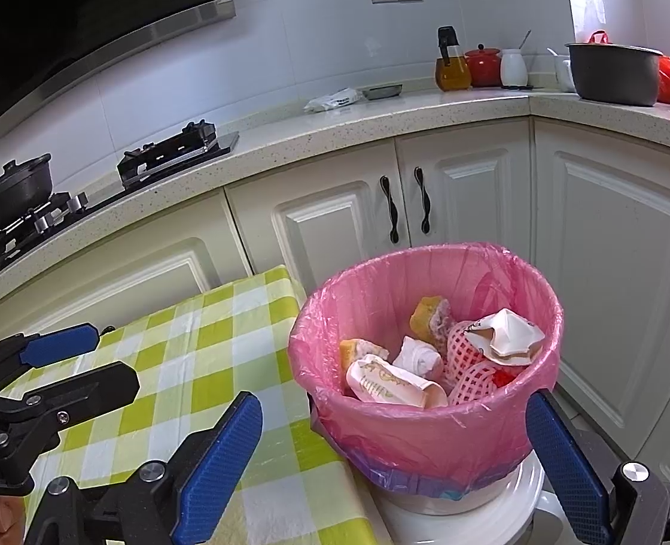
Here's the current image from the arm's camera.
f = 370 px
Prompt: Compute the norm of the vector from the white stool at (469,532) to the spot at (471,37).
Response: 132.7 cm

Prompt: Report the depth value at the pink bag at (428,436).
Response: 21.7 cm

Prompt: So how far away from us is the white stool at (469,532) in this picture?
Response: 30.2 cm

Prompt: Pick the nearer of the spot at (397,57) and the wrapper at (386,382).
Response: The wrapper at (386,382)

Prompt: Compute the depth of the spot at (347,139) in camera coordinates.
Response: 55.7 cm

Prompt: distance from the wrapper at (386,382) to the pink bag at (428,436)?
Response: 11.3 cm

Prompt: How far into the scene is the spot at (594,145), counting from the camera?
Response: 48.8 cm

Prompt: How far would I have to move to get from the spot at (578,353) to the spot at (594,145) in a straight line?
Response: 48.1 cm

